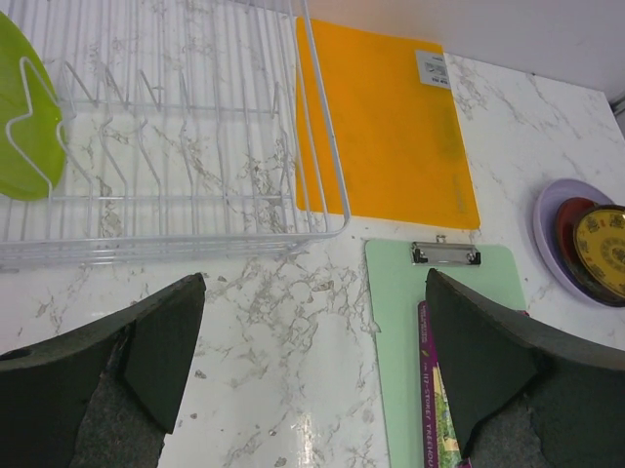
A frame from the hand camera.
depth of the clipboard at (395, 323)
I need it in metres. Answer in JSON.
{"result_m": 0.415}
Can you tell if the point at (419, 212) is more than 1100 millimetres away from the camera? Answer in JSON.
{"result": false}
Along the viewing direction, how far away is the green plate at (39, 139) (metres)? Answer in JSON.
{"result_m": 0.334}
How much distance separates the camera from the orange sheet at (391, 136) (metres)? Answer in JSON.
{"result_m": 0.513}
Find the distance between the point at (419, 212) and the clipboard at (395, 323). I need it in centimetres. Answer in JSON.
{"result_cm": 14.6}
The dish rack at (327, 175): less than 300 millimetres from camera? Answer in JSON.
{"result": false}
